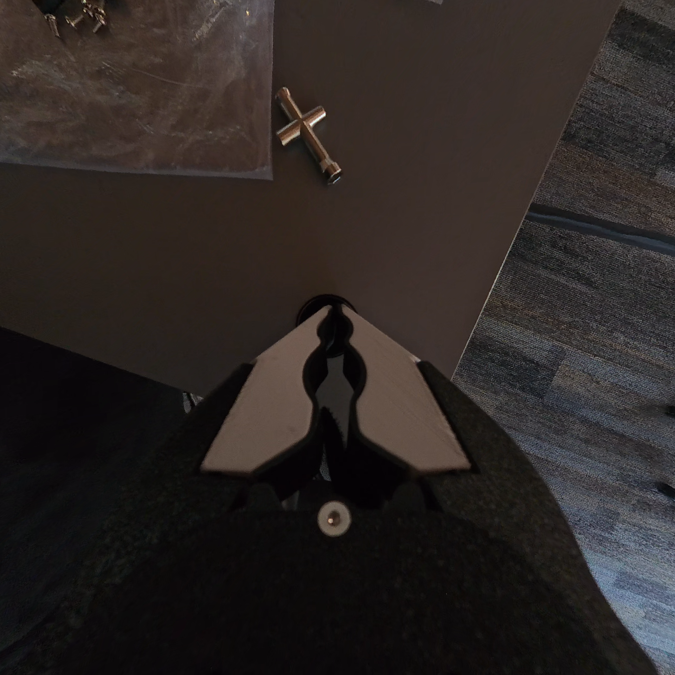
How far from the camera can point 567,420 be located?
4.270 feet

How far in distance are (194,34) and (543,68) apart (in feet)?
0.553

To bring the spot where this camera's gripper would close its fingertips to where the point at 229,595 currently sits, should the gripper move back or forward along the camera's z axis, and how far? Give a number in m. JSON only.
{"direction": "back", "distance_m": 0.110}

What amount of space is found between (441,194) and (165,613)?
0.173 m

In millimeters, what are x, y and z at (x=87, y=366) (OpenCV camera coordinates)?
(-163, 19, 184)

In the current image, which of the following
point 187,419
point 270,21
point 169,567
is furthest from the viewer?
point 270,21

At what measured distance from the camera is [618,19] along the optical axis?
107.1 cm

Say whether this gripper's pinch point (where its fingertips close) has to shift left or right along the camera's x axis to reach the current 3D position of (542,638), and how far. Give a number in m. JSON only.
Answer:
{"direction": "right", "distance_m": 0.029}

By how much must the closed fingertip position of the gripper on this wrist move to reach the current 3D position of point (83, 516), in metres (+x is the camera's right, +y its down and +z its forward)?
(-0.187, 0.148, 0.057)

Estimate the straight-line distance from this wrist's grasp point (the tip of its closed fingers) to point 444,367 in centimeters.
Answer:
7.0

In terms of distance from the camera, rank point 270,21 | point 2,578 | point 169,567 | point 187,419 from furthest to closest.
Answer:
1. point 2,578
2. point 270,21
3. point 187,419
4. point 169,567

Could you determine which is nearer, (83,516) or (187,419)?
(187,419)

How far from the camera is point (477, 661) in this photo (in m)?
0.037

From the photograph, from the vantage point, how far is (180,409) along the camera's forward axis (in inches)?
9.12

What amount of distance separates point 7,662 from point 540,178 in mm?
426

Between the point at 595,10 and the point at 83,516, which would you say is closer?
the point at 595,10

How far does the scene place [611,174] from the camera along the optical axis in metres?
1.153

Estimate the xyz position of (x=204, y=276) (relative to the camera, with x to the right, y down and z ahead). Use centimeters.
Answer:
(-7.0, -3.3, 15.0)

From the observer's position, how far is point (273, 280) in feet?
0.496

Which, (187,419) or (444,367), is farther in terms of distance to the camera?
(444,367)

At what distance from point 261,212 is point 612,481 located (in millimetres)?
1950

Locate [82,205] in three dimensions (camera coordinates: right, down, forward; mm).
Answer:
(-130, -67, 144)

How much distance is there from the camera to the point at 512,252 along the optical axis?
3.930 feet

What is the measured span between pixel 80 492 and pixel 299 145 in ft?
0.908

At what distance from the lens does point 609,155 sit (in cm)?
114.3

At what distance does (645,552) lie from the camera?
1396 mm

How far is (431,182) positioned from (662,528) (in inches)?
87.05
